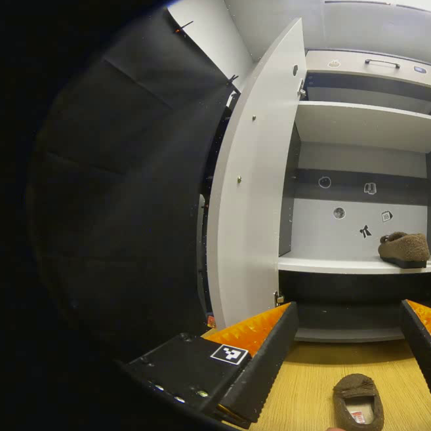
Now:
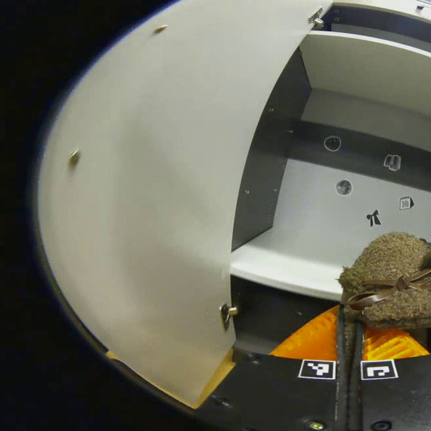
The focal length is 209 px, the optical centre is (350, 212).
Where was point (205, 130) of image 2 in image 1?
[269, 175]
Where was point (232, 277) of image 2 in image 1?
[280, 272]
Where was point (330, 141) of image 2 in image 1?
[322, 181]
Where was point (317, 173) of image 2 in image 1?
[318, 206]
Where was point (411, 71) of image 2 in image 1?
[368, 122]
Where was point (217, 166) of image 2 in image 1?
[273, 196]
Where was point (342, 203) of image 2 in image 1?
[340, 224]
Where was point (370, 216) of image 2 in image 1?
[362, 230]
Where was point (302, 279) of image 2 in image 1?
[327, 265]
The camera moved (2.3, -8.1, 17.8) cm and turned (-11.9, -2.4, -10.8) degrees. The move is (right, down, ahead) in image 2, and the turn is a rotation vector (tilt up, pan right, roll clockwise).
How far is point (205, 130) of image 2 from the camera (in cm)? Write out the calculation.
In image 1: (269, 175)
Lens distortion: too large to triangulate
Depth ≈ 13.7 cm
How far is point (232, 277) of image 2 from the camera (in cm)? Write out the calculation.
In image 1: (280, 272)
Lens distortion: too large to triangulate
Depth ≈ 26.4 cm
